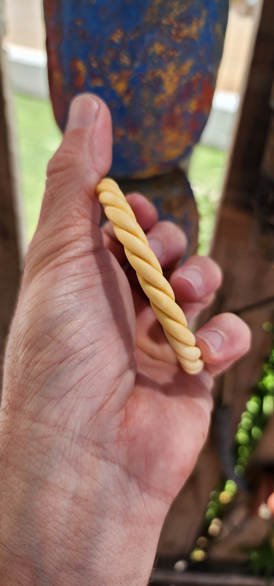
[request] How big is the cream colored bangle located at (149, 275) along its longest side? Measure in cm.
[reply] That's around 7.7 cm.
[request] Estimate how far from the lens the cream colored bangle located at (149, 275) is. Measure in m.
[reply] Estimated at 0.165 m.
